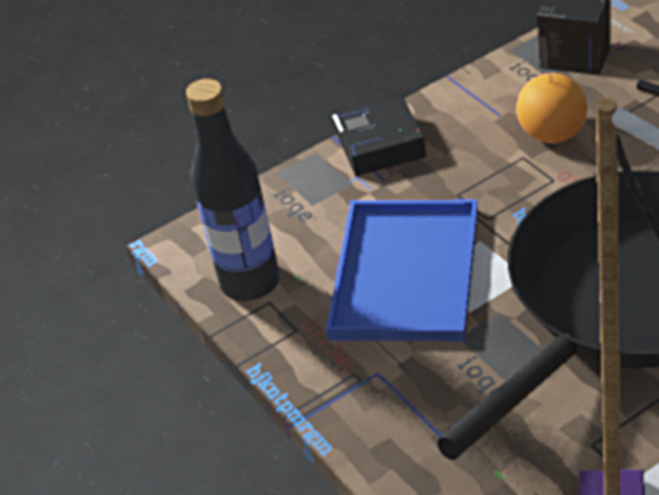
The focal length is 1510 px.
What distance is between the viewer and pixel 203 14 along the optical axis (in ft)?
9.630

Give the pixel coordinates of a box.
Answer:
(380, 136)

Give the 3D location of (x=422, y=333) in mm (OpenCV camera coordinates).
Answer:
(85, 79, 1370)

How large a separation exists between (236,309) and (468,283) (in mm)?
222

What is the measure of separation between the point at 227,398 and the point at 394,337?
0.863m

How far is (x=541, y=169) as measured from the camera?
152.6 centimetres

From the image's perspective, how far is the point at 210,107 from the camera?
1307mm

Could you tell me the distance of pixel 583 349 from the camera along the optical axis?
130.5 cm

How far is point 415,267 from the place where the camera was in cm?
144.4

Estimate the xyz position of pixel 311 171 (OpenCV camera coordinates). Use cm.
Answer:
(-1.9, -7.9, 157.3)

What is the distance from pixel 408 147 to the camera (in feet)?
5.081

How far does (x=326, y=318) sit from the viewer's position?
1.415m

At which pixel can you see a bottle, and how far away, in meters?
[230, 201], 1.361 meters

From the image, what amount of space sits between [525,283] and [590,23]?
0.350 m

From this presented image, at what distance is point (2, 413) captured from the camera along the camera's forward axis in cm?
224.6
